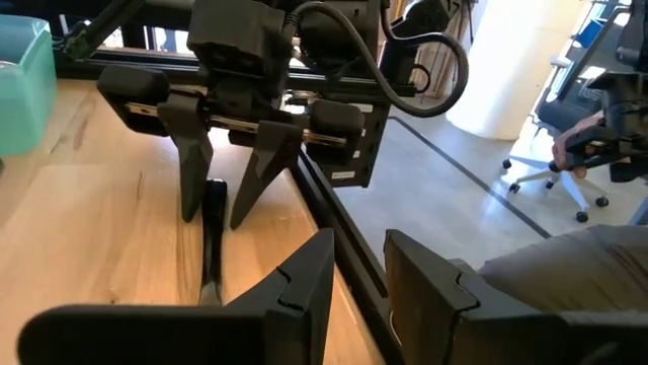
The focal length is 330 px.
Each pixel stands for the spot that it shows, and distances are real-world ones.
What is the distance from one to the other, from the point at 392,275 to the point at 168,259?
0.507ft

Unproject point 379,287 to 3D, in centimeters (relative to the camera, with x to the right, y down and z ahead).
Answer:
(3.3, 6.5, 20.9)

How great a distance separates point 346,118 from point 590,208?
2.53 meters

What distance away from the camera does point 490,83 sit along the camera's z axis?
278.7 cm

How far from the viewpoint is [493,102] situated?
9.310 ft

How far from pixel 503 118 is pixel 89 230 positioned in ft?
10.64

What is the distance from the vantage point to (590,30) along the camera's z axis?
2389mm

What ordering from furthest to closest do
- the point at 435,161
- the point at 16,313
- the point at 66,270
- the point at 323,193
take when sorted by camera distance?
the point at 435,161, the point at 323,193, the point at 66,270, the point at 16,313

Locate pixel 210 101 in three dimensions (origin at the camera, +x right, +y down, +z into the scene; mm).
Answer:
(-86, -62, 241)

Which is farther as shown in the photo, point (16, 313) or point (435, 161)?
point (435, 161)

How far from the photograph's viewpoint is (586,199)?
2.20 metres

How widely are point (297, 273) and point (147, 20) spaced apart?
76.8 cm

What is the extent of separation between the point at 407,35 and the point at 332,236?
51.0 centimetres

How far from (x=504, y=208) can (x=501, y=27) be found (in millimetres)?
1546

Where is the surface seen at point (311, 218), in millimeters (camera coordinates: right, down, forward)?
(-12, 26, 256)

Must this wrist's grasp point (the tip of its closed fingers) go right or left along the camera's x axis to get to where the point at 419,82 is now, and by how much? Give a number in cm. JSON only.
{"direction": "right", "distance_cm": 15.5}

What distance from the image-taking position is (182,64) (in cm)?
46.8

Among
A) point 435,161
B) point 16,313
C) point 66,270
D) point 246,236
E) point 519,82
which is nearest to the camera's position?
point 16,313

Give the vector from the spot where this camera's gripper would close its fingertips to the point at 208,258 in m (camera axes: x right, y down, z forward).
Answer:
(-0.083, 0.026, 0.092)

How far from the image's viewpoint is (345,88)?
52.8 centimetres

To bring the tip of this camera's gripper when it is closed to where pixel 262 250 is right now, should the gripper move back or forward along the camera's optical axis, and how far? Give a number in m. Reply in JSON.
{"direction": "forward", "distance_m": 0.106}

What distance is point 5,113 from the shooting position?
0.24 meters

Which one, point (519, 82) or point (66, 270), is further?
point (519, 82)

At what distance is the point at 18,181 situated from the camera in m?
0.23

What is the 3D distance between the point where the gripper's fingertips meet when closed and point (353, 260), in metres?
0.11

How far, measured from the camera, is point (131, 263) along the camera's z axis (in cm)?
18.9

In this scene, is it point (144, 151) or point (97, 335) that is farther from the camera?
point (144, 151)
